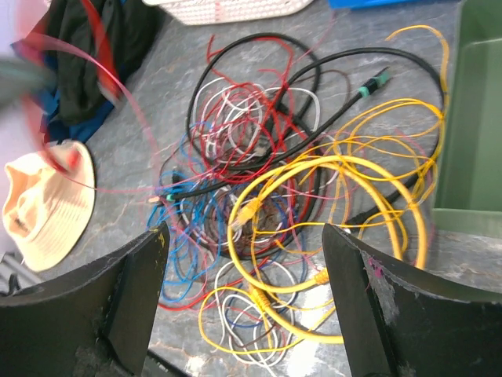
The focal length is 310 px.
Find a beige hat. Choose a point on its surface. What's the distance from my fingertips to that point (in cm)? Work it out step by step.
Where the fingertips would meet: pixel (245, 232), depth ~ 14.9 cm
Beige hat: pixel (39, 208), depth ~ 53.2 cm
Ahead = object depth - fingertip depth = 53.2 - 14.9 = 38.3 cm
Right of the fingertips ~ -36.6 cm
Down from the fingertips ~ 1.3 cm
Straight-line distance = sqrt(ahead**2 + right**2 + down**2) = sqrt(38.3**2 + (-36.6)**2 + 1.3**2) = 53.0 cm
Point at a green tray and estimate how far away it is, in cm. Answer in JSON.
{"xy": [471, 118], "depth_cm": 28.0}
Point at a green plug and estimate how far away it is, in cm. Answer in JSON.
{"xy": [375, 81], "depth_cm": 32.8}
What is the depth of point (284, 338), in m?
0.303
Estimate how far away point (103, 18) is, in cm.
56.8
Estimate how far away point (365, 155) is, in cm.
32.2
